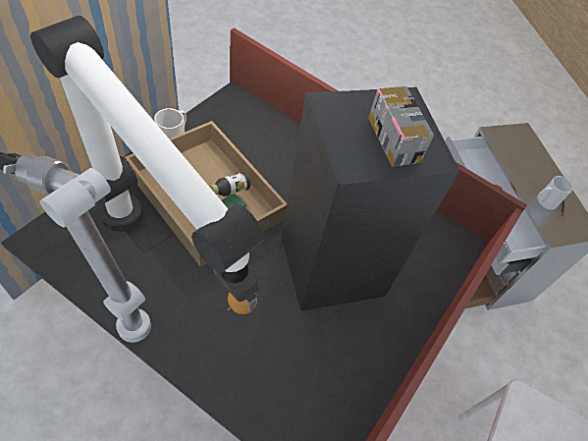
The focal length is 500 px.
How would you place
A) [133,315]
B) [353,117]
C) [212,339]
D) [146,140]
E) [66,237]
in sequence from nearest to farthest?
[146,140], [353,117], [133,315], [212,339], [66,237]

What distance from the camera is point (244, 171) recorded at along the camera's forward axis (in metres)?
1.591

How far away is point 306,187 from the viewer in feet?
3.752

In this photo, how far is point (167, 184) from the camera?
0.938 m

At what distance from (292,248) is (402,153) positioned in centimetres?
52.5

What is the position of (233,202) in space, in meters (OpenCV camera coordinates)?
(-0.180, -0.052, 1.496)

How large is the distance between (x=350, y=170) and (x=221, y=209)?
0.833 feet

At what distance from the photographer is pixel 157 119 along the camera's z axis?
1.596m

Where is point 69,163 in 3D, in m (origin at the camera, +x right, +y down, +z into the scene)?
(-0.827, -0.208, 1.899)

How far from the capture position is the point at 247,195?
5.148 feet

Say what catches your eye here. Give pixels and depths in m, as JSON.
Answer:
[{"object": "box", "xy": [400, 126], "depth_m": 0.919}, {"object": "bottle", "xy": [232, 185], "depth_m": 1.469}]

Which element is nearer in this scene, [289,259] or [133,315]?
[133,315]

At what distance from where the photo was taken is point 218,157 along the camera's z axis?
5.399ft

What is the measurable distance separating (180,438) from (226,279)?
3.594 ft

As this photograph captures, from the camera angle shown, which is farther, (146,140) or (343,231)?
(343,231)

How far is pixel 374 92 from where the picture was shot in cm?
108.6

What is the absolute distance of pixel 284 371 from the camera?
4.136 ft

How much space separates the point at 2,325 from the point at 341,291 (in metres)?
1.462
